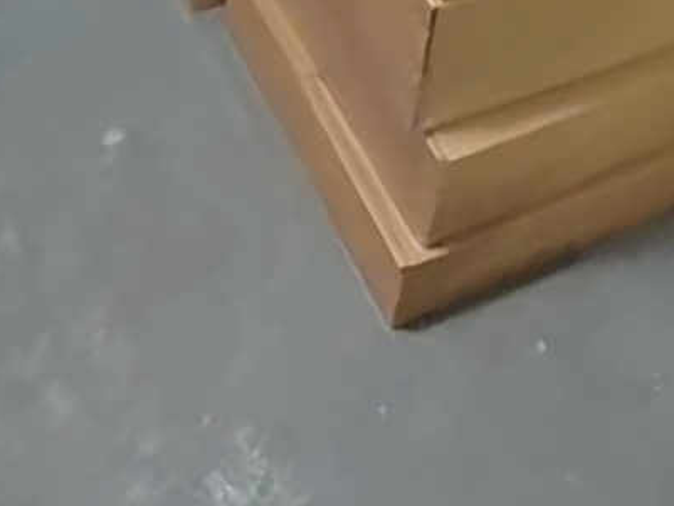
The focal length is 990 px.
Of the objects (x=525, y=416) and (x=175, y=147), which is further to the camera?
(x=175, y=147)

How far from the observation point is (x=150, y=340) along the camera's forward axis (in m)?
1.458

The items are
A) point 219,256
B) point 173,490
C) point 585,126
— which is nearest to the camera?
point 585,126

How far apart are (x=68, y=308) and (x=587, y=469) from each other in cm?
79.0

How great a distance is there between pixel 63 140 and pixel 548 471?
92.9 cm

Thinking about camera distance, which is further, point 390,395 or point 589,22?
point 390,395

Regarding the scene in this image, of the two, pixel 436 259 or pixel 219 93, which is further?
pixel 219 93

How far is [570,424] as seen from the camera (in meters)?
1.410

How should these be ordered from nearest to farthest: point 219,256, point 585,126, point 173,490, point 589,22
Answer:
point 589,22
point 585,126
point 173,490
point 219,256

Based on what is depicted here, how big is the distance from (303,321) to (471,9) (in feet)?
2.082

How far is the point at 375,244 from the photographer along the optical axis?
1463 mm

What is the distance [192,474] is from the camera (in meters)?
1.370

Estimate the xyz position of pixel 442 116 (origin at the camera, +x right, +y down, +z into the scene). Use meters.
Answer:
(0.118, -0.152, 1.103)

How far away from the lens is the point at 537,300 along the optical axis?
4.910 feet

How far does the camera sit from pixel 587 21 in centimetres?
107.2

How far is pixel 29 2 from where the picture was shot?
1758 millimetres

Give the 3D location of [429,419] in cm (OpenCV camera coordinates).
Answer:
(13.2, 23.7, 141.0)

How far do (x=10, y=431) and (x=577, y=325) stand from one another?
829mm

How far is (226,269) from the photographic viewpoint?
1496 mm

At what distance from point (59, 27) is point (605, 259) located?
3.329 feet

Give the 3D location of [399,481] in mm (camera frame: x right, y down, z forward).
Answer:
(86, 314, 1365)

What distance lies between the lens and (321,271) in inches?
57.89

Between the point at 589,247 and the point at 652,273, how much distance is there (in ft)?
0.335
